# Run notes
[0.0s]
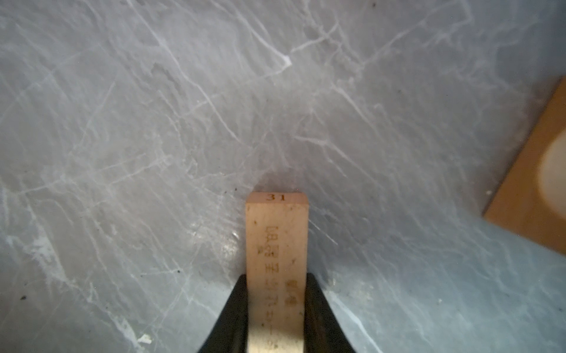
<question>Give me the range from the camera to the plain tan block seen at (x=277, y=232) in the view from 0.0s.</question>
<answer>approximately 7.9 centimeters</answer>
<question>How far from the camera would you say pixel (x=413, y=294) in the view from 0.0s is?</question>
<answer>approximately 9.5 centimeters</answer>
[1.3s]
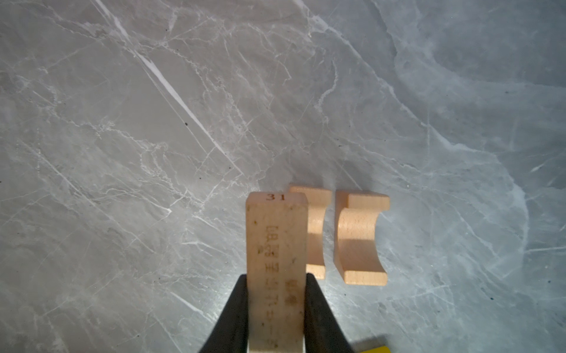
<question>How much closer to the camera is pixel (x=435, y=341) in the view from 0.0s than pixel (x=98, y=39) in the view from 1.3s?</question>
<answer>7.5 centimeters</answer>
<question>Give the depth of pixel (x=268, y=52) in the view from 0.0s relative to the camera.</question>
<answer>approximately 8.1 centimeters</answer>
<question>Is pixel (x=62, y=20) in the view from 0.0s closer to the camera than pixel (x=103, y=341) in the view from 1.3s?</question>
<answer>yes</answer>
